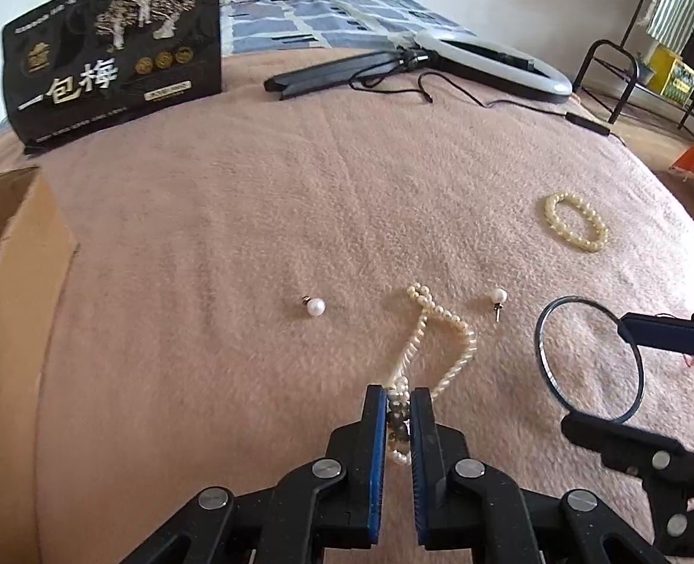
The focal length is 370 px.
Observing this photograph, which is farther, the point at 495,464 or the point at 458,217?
the point at 458,217

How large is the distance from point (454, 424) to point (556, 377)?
0.064 meters

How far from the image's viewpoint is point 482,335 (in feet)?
0.567

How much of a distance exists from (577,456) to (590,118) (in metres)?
0.499

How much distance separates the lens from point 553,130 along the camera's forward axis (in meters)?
0.343

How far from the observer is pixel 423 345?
0.549ft

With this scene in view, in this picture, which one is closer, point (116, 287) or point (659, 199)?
point (116, 287)

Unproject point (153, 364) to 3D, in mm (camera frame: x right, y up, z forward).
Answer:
(-92, -36, 151)

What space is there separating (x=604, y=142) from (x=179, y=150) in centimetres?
47.5

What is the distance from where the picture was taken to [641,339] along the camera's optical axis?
146 millimetres

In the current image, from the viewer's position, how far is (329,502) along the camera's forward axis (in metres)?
0.070

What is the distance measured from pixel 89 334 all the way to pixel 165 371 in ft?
0.182

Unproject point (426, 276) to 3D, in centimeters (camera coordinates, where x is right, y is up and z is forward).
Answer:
(4.3, 0.3, 19.4)

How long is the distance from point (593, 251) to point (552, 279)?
59 millimetres

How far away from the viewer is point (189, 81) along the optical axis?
29.7 centimetres

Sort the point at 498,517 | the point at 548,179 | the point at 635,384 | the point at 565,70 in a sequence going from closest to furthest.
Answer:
the point at 498,517
the point at 635,384
the point at 548,179
the point at 565,70

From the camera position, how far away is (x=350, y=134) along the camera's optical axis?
28.0 cm

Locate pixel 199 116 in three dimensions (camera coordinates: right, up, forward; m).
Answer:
(-0.138, 0.150, 0.291)

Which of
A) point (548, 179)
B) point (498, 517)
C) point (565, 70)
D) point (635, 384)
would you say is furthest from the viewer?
point (565, 70)

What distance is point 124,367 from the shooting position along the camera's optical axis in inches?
5.86

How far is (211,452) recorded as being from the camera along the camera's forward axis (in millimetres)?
130

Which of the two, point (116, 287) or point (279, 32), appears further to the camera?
point (279, 32)

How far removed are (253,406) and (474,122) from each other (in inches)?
12.47
